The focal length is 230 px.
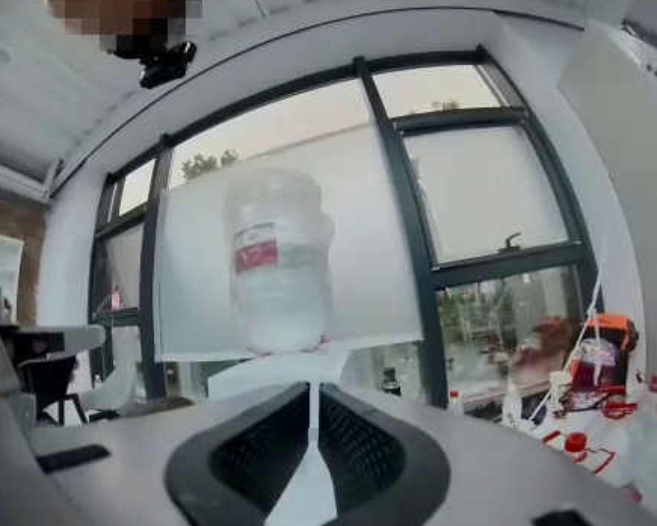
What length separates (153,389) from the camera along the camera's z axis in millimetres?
1126

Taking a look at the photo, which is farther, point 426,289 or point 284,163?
point 284,163

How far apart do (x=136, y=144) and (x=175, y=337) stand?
179.0cm

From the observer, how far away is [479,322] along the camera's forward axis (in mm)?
942

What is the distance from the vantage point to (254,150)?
4.633 ft

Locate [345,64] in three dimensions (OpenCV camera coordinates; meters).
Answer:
(0.125, -1.400, 1.325)

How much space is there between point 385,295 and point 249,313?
0.687m

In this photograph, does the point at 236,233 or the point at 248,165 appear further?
the point at 248,165

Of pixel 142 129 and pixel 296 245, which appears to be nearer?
pixel 296 245

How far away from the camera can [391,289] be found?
101.0cm

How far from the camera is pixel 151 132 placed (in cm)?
153.2

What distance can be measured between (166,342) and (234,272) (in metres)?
1.234

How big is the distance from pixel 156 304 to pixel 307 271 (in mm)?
1405

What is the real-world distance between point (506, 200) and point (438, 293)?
59.6 cm

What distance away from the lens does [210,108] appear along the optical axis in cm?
148.9

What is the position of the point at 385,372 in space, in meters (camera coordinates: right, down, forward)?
(0.289, 0.543, 1.044)

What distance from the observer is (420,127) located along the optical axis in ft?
3.596

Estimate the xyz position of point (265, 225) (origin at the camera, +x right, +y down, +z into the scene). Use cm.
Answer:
(-14.4, -8.5, 50.4)

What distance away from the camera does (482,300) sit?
3.145 feet

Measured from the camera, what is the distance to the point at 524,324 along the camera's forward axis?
89.4 centimetres

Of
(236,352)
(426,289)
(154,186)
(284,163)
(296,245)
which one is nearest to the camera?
(296,245)

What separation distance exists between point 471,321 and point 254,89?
2037 millimetres

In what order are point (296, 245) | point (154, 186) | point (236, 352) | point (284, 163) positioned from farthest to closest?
1. point (154, 186)
2. point (284, 163)
3. point (236, 352)
4. point (296, 245)
